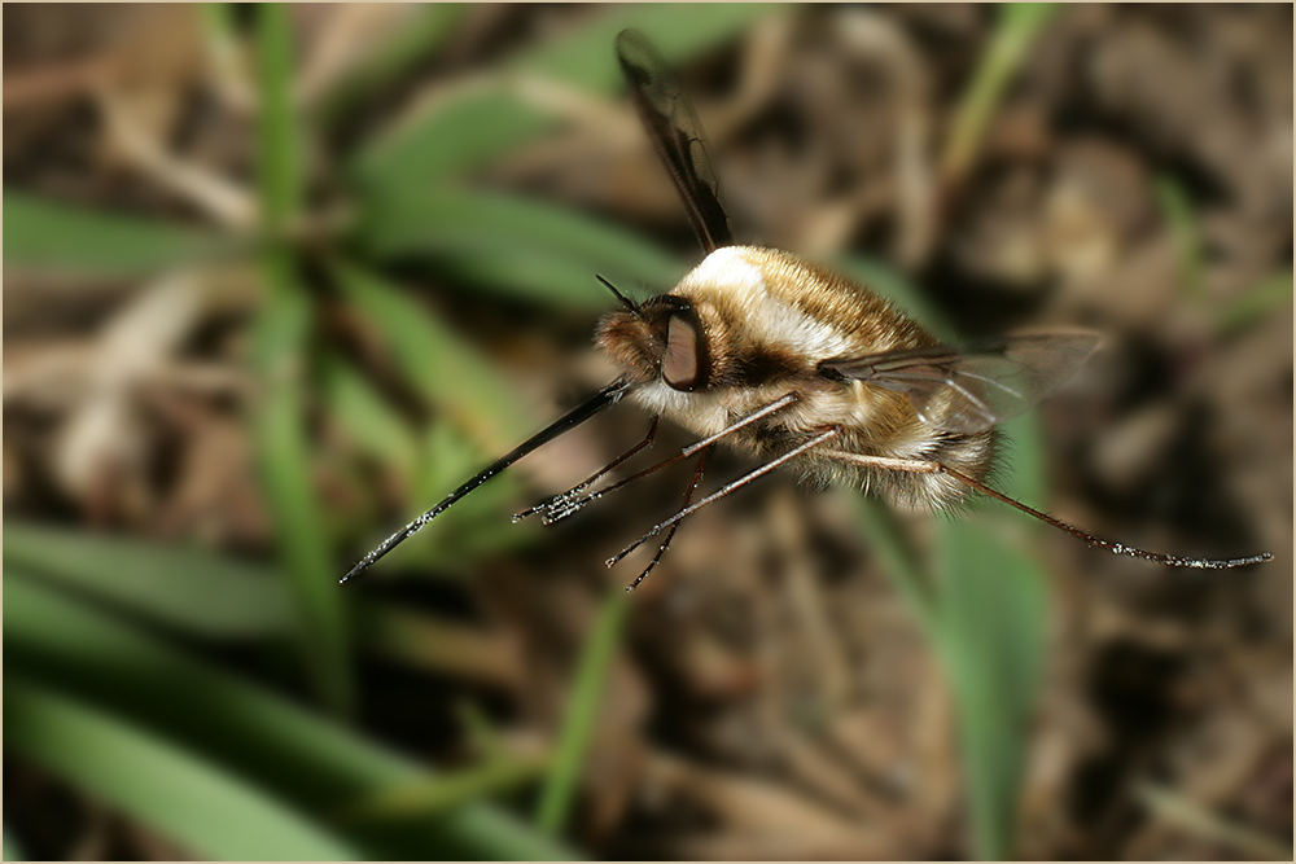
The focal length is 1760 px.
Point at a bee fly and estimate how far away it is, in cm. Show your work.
Position in the image: (796, 367)
Endpoints: (608, 315), (1269, 555)
Size in the image = √((1269 - 608)² + (555 - 315)²) = 703 px
Actual size ≈ 1.8 cm
Distance = focal length × actual size / size in the image = 1760 × 1.8 / 703 = 4.5 cm
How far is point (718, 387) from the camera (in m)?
0.043
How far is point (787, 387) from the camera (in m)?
0.044
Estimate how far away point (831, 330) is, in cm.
4.4
